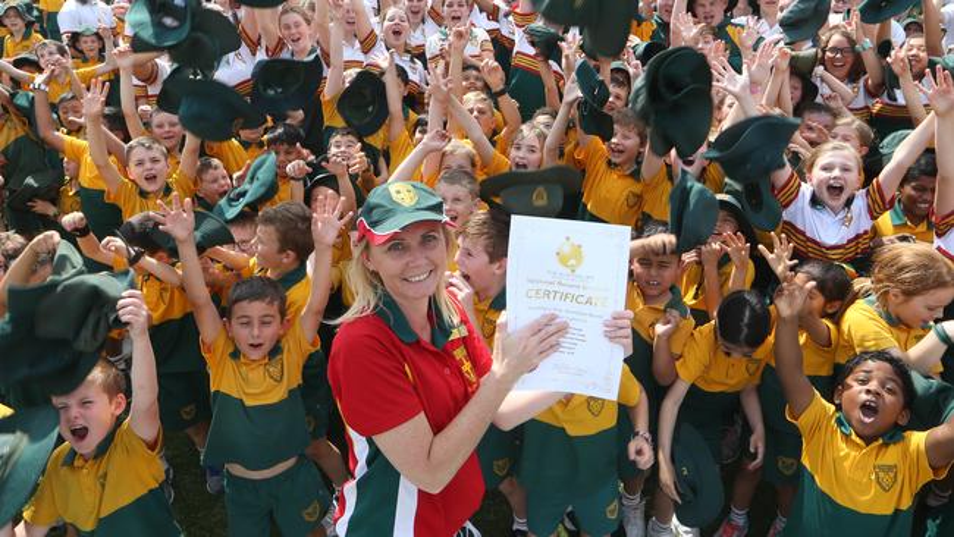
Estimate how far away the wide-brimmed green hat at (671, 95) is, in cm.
215.2
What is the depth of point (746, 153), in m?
2.609
